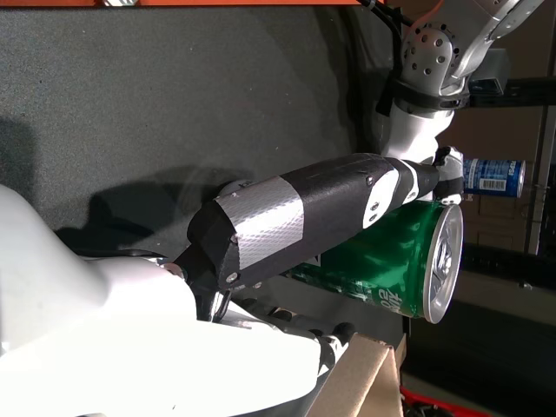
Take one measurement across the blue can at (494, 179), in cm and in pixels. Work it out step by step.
Actual span ≈ 5.1 cm
Edges: (494, 159), (494, 195)
Span in pixels = 195 − 159 = 36 px
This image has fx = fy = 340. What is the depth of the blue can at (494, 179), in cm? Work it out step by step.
Depth = focal length × actual span / span in pixels = 340 × 5.1 / 36 = 48.2 cm
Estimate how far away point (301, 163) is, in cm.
28.0
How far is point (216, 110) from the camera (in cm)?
20.6
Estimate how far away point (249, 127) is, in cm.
23.0
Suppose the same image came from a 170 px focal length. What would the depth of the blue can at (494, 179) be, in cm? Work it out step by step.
Depth = focal length × actual span / span in pixels = 170 × 5.1 / 36 = 24.1 cm
